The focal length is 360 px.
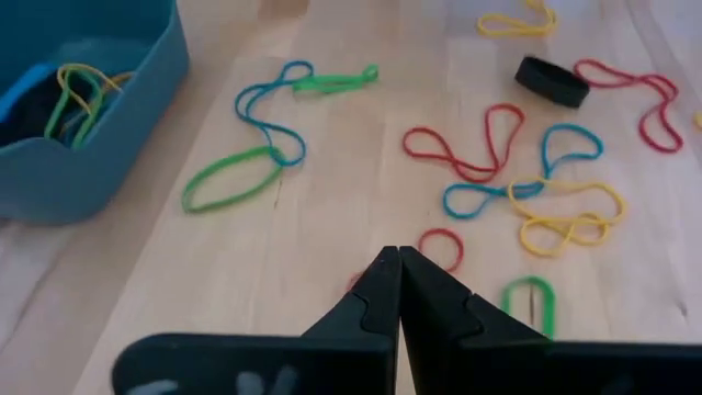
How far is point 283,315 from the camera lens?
0.660ft

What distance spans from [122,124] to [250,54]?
14.4 centimetres

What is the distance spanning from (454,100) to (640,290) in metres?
0.187

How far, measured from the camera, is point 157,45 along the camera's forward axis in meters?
0.247

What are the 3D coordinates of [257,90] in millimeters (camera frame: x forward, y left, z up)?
(302, 82, 94)

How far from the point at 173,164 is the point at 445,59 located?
0.252 metres

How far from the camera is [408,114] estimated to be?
0.952 feet

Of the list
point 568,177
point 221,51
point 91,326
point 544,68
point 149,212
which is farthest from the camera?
point 221,51

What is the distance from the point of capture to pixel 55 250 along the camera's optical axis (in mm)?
220

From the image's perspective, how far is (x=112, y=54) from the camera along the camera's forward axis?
31.2cm

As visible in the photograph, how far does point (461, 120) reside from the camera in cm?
28.8

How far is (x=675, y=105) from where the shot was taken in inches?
11.91

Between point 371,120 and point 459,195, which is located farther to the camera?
point 371,120

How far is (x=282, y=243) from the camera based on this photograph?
226mm

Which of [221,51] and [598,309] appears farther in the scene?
[221,51]

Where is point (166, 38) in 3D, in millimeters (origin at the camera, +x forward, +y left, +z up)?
(254, 136, 118)

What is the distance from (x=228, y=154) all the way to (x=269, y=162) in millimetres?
32

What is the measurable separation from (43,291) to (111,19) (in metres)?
0.226

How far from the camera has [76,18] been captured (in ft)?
0.968

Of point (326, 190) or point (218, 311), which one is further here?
point (326, 190)

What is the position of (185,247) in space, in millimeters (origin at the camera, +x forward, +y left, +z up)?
(222, 106, -29)

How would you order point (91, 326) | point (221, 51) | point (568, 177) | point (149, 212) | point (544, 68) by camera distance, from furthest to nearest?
point (221, 51) > point (544, 68) > point (568, 177) > point (149, 212) > point (91, 326)

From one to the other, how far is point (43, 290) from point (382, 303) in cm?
23.5
